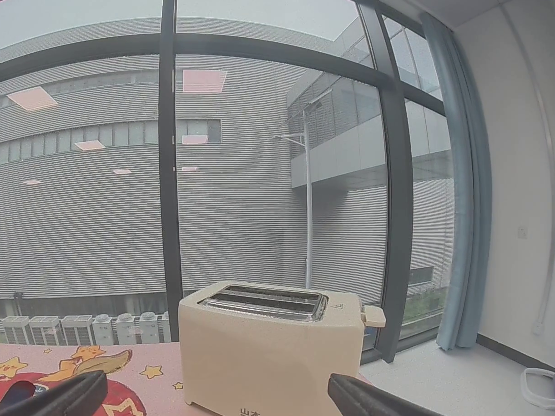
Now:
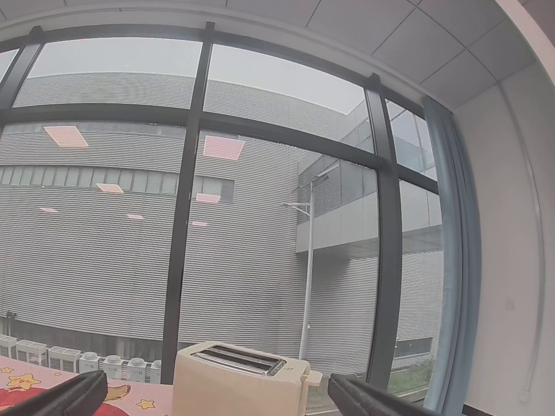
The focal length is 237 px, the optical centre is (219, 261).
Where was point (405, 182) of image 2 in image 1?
[410, 101]
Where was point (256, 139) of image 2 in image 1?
[240, 60]
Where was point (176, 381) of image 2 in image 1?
[183, 337]
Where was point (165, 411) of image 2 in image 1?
[176, 377]
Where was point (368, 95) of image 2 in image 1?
[361, 10]
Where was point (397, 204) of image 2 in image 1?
[404, 124]
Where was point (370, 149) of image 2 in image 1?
[370, 65]
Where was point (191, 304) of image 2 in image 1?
[191, 251]
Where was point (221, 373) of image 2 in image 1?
[245, 325]
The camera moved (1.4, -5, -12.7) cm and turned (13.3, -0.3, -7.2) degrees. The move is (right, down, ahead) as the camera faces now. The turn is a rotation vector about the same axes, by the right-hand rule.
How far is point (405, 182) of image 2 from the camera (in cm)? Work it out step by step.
Same point in image 1: (410, 101)
Lens distortion: too large to triangulate
Depth ≈ 160.8 cm
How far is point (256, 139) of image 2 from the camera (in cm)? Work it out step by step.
Same point in image 1: (240, 60)
Lens distortion: too large to triangulate
Depth ≈ 143.7 cm
